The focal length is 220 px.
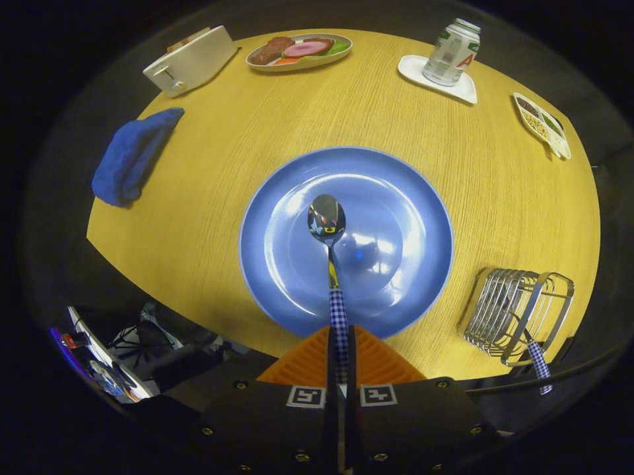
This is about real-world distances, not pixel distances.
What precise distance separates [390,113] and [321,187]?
156 millimetres

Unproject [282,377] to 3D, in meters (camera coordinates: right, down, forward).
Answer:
(-0.018, 0.072, 0.078)

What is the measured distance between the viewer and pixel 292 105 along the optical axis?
241 millimetres

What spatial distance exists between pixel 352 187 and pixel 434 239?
0.333ft

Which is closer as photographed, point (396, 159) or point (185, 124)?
point (396, 159)

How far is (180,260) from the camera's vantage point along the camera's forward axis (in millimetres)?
235

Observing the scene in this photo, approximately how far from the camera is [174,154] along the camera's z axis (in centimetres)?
25.5

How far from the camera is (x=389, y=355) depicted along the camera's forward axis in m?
0.094

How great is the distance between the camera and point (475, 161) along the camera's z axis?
209 mm

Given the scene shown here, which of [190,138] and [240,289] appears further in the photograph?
[190,138]

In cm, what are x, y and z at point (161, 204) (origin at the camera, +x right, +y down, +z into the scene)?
(-22.4, -5.5, 24.7)

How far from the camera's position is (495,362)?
0.574ft

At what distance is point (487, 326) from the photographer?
14.9cm

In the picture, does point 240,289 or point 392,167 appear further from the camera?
point 240,289

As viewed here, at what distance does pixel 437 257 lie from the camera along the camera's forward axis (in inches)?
7.26

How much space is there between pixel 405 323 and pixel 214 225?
0.236 m

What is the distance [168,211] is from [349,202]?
0.781ft
